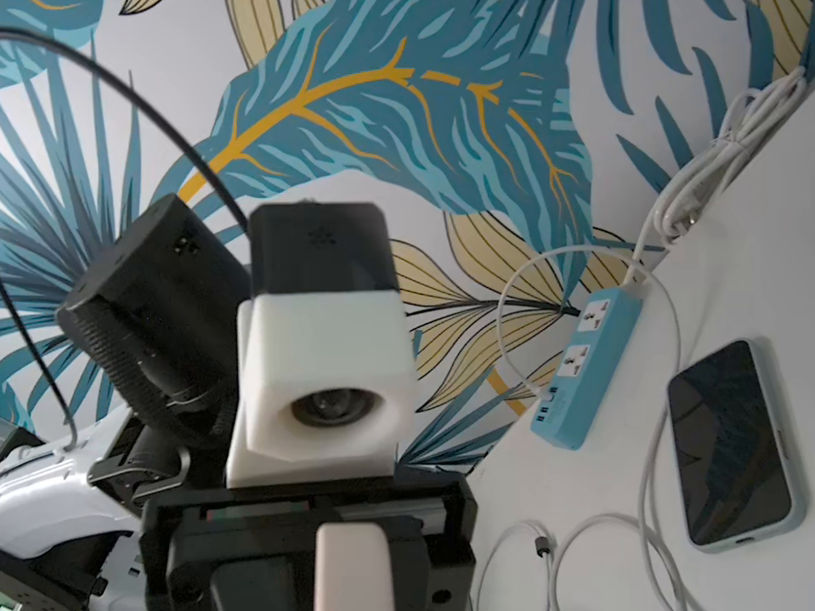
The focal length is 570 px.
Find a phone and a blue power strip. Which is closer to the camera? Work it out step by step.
Phone: at (738, 478), depth ≈ 39.0 cm
Blue power strip: at (563, 421), depth ≈ 56.2 cm
Compare the depths: 39.0 < 56.2
Closer: phone
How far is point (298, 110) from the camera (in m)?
0.596
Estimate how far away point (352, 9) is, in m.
0.553
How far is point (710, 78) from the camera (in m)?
0.582
